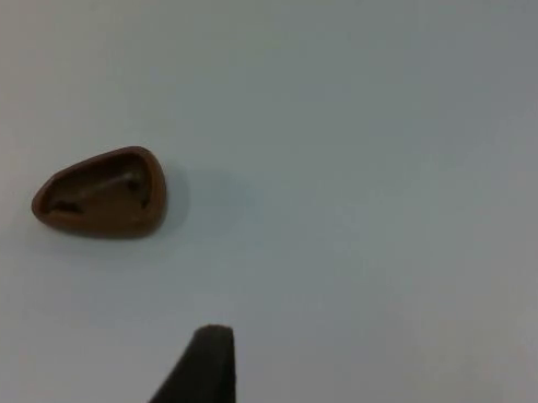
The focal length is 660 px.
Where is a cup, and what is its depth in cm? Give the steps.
Pixel: (103, 193)
Endpoints: (37, 192), (166, 192)
Size in the image = 166 − 37 = 129 px
Actual size ≈ 9.4 cm
Distance from the camera = focal length × actual size ÷ size in the image = 660 × 9.4 ÷ 129 = 48.1 cm
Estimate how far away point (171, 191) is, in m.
0.51
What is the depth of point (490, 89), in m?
0.57
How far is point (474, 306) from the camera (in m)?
0.43
